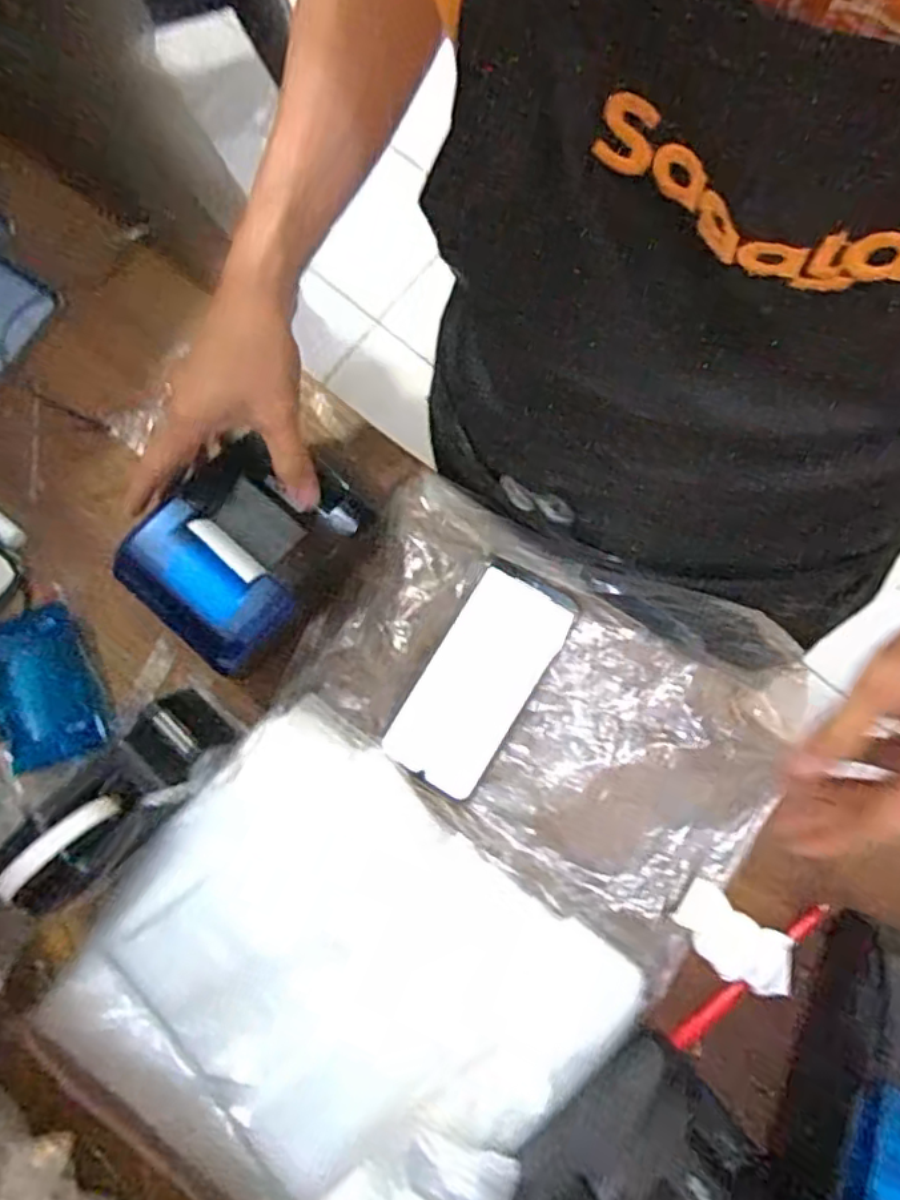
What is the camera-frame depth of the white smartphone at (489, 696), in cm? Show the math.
Edge pixels: (539, 583), (418, 779)
Real size across the view ≈ 16.9 cm
Size in the image = √((539 - 418)² + (779 - 583)²) = 230 px
Focal length ≈ 750 px
Distance from the camera = focal length × real size / size in the image = 750 × 16.9 / 230 = 55.1 cm
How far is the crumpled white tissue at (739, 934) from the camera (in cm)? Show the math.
Edge pixels: (678, 906), (791, 987)
Real size across the view ≈ 9.4 cm
Size in the image = √((791 - 678)² + (987 - 906)²) = 139 px
Distance from the camera = focal length × real size / size in the image = 750 × 9.4 / 139 = 50.7 cm
